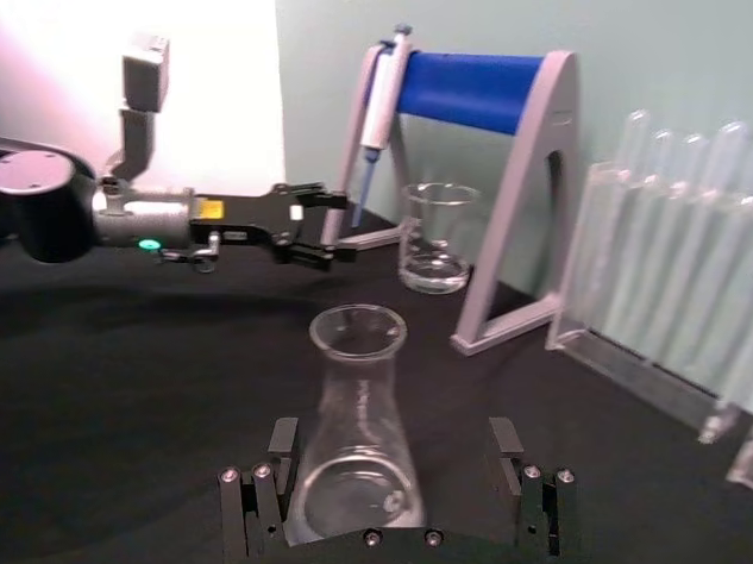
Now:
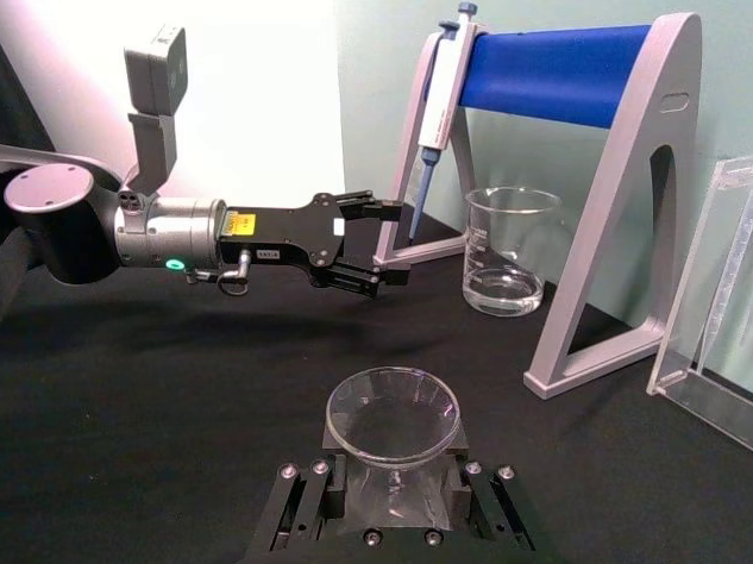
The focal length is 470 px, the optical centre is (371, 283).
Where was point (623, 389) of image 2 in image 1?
[530, 346]
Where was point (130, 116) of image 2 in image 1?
[121, 111]
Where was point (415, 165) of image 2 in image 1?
[357, 163]
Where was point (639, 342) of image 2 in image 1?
[542, 310]
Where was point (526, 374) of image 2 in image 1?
[453, 336]
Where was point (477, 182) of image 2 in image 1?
[411, 179]
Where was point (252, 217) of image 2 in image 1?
[220, 203]
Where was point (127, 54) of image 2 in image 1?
[126, 59]
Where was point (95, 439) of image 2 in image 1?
[76, 402]
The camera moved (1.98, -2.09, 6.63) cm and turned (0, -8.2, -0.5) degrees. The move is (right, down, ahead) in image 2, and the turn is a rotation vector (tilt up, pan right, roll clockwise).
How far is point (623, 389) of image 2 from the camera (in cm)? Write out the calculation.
In image 1: (530, 346)
Lens distortion: small
Without the rotation = (530, 346) rotated by (0, 8.2, 0.5) degrees = (609, 352)
Shift in y = 352 - 389 = -37 px
Pixels from centre = 352 - 283 = 69 px
Depth = (focal length * move down - pixels from centre * move ahead) / shift = (470 * (-2.09) - 69 * 6.63) / (-37) = (-982.3 - 457.47) / (-37) = -1439.77 / (-37) = 38.9 cm
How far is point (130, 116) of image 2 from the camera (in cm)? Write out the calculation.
In image 1: (121, 111)
Lens distortion: small
Without the rotation = (121, 111) rotated by (0, 8.2, 0.5) degrees = (203, 120)
Shift in x = 203 - 130 = 73 px
Pixels from centre = 203 - 371 = -168 px
Depth = (focal length * move right - pixels from centre * move ahead) / shift = (470 * 1.98 - (-168) * 6.63) / 73 = (930.6 - (-1113.84)) / 73 = 2044.44 / 73 = 28.0 cm
